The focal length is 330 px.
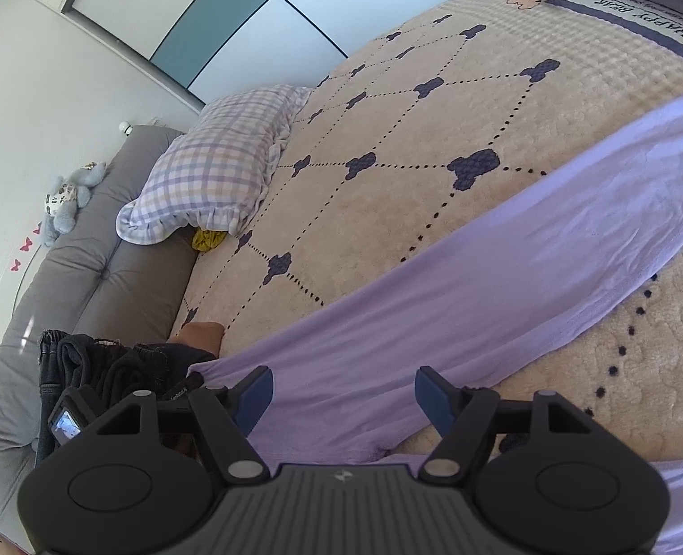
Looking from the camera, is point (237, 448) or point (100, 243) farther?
point (100, 243)

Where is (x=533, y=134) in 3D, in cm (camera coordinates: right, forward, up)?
(19.7, 28.1, 15.0)

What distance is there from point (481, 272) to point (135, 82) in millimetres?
1859

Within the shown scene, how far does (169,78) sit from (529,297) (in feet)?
6.40

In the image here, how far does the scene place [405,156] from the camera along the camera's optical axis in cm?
42.8

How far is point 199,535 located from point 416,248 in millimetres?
297

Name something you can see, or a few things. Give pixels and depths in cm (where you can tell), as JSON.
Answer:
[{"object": "bedspread", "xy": [638, 14]}, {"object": "checked pillow", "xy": [213, 166], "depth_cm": 71.4}]

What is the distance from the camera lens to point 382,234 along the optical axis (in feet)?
1.18

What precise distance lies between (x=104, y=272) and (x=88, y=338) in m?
0.42

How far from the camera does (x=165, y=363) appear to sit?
405 millimetres

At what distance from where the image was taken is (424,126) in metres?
0.44

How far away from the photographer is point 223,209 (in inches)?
28.21

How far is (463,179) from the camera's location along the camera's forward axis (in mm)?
317

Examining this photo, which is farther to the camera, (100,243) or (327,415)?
(100,243)

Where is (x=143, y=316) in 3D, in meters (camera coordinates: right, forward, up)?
(-0.468, 0.687, -0.089)

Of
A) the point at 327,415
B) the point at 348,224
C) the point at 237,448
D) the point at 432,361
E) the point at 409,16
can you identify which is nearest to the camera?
the point at 237,448

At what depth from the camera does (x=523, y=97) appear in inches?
12.65

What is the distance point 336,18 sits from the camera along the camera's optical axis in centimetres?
118.8
